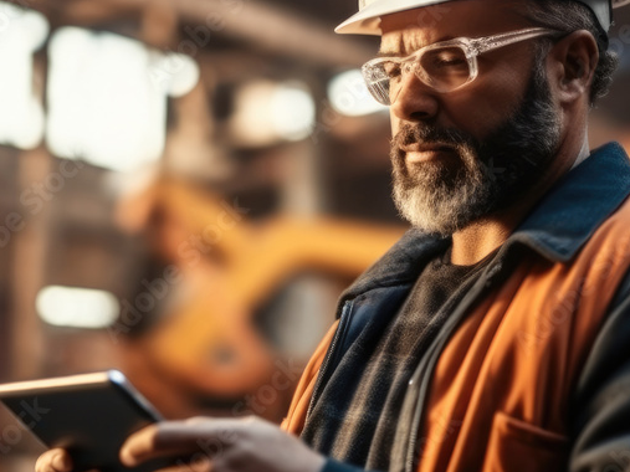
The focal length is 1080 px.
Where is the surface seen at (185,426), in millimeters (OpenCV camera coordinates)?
(-147, 217, 1237)

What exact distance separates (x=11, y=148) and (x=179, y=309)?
5268 mm

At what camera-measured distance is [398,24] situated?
177 centimetres

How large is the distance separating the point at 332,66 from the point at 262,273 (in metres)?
4.35

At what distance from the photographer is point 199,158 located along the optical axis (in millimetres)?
13005

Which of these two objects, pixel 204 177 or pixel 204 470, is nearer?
pixel 204 470

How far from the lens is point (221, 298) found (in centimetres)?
906

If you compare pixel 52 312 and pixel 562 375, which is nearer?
pixel 562 375

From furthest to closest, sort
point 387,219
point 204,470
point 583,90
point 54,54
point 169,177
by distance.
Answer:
1. point 387,219
2. point 54,54
3. point 169,177
4. point 583,90
5. point 204,470

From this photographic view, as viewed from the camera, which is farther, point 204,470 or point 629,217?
point 629,217

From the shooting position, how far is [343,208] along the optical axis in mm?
14007

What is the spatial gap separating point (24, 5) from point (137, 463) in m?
9.61

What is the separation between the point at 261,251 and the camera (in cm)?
932

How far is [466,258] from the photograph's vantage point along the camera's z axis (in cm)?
183

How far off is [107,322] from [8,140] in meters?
2.61

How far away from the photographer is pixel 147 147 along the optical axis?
1294cm

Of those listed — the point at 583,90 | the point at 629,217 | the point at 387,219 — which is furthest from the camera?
the point at 387,219

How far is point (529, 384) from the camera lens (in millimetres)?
1345

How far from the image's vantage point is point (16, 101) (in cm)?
1311

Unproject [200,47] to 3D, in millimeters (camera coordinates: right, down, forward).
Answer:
(-1321, -2175, 12431)

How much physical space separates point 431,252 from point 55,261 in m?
8.61

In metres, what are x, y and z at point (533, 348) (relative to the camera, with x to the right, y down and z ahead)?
(0.27, 0.14, 1.37)

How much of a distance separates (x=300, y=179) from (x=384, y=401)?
11.0 metres
